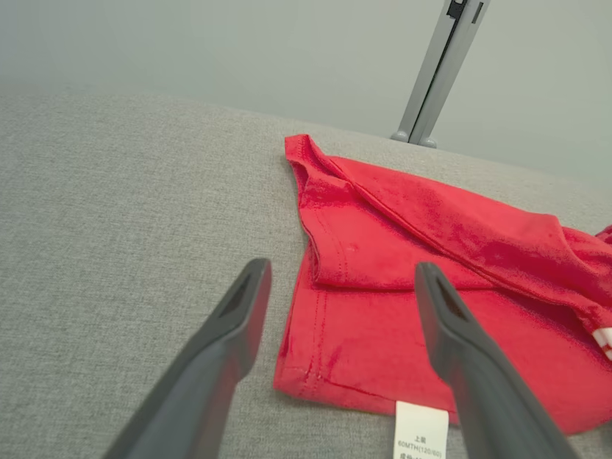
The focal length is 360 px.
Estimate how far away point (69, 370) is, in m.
0.157
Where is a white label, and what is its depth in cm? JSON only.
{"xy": [421, 427], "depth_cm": 16.8}
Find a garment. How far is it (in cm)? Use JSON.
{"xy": [562, 287], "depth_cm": 23.0}
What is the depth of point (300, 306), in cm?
20.0
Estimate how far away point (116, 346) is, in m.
0.168
